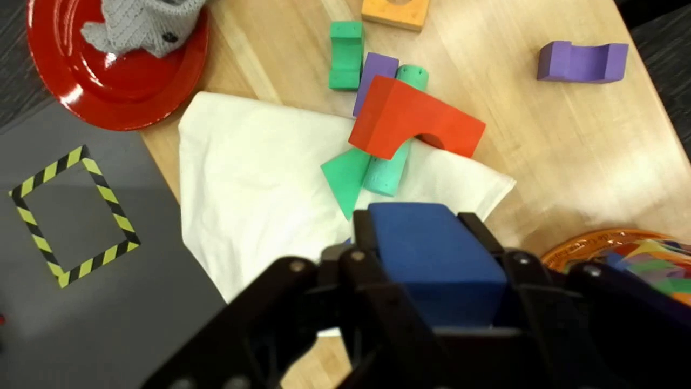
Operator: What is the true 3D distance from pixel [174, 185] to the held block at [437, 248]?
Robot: roughly 503 mm
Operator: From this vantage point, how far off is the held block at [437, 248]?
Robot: roughly 134 mm
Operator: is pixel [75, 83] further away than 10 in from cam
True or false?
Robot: true
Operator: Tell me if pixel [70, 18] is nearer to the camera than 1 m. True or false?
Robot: true
